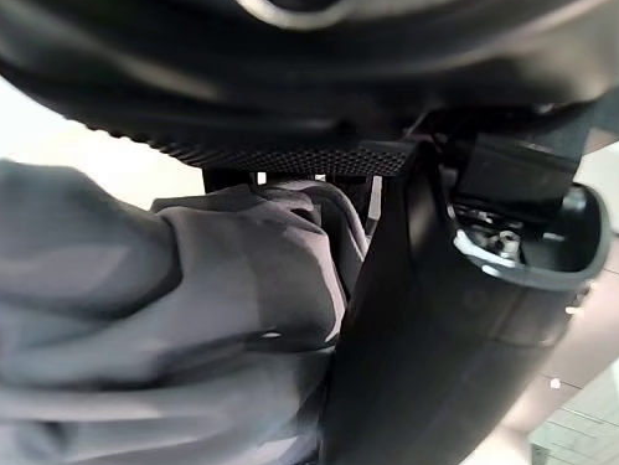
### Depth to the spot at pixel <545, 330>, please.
6.2 centimetres, roughly.

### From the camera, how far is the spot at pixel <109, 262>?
Somewhere near 8.5 centimetres.

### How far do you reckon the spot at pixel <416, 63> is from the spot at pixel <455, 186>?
Estimated: 2.3 centimetres.

